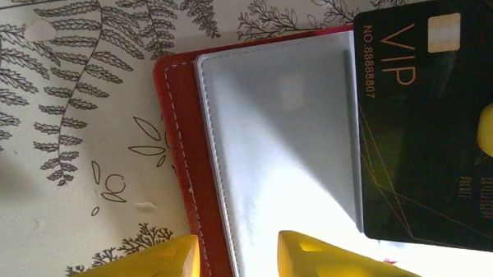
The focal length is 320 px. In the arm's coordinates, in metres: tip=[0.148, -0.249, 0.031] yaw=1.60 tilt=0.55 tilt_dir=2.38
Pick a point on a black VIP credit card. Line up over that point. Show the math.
Black VIP credit card: at (423, 122)
Going straight down, the gripper lands at: (230, 239)
Error right in the picture ~ 0.057 m
Error up in the picture ~ 0.035 m
Picture right, in the arm's axes = (cos(yaw), sin(yaw)) = (cos(1.60), sin(1.60)) = (-0.029, 1.000)
Picture up, in the arm's axes = (-sin(yaw), cos(yaw)) = (-1.000, -0.029)
Move = error right * picture right + error up * picture up = 0.057 * (-0.029, 1.000) + 0.035 * (-1.000, -0.029) = (-0.037, 0.056) m
Target = tip + move = (0.148, -0.249) + (-0.037, 0.056) = (0.111, -0.193) m
Distance to move = sqrt((-0.037)**2 + 0.056**2) = 0.067 m
Lined up already (within 0.02 m)? 0.067 >= 0.02, so no
